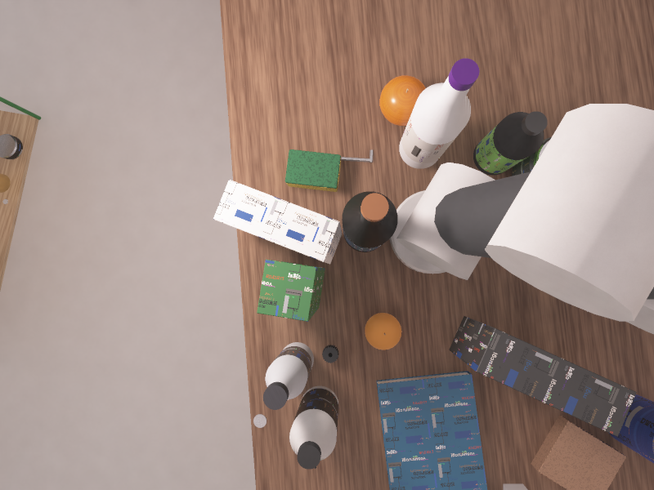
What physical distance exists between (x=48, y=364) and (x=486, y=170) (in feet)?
5.088

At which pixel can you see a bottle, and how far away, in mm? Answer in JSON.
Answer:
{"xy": [315, 426], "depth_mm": 594}

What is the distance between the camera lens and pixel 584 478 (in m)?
0.703

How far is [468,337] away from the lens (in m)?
0.683

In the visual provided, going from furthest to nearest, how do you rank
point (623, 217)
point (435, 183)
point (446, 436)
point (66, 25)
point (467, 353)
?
point (66, 25), point (446, 436), point (467, 353), point (435, 183), point (623, 217)

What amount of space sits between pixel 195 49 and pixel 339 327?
124.4cm

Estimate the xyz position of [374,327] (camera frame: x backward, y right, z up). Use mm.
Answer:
(-713, 77, -137)

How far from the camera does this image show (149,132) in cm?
153.2

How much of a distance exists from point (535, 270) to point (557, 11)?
0.687 m

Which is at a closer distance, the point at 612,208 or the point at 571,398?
the point at 612,208

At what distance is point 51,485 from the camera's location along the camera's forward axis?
1.477 metres

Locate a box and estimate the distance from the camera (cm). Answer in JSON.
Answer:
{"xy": [543, 376], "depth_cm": 58.8}

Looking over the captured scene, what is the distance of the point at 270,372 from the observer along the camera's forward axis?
0.613 m

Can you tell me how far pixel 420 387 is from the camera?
2.397ft

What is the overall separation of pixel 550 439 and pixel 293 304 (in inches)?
20.17

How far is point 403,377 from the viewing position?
2.480ft

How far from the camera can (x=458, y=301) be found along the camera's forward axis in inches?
29.90

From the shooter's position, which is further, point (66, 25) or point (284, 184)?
point (66, 25)

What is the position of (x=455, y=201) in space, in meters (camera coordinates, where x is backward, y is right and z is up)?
(-0.495, 0.147, 0.050)
